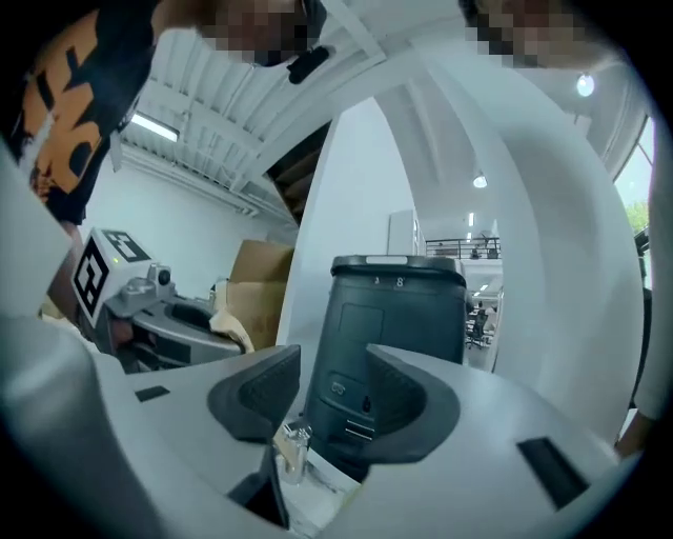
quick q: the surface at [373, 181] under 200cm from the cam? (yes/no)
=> yes
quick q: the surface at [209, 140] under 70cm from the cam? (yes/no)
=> no
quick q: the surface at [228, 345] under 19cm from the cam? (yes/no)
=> yes
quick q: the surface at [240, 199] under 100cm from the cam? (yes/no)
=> no
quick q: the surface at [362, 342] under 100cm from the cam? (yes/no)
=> yes
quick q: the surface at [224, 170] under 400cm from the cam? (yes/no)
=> yes
